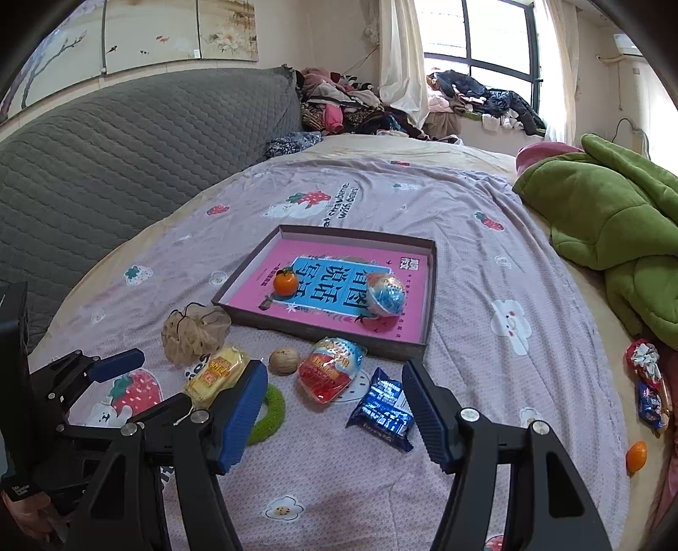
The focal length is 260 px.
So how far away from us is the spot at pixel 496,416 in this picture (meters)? 0.211 m
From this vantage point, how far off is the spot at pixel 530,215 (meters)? 0.532 m
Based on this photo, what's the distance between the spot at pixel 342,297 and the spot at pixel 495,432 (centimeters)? 31.6 cm
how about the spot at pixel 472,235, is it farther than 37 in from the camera nope
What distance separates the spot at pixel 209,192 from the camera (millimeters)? 796 mm
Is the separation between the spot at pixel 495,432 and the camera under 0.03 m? nope
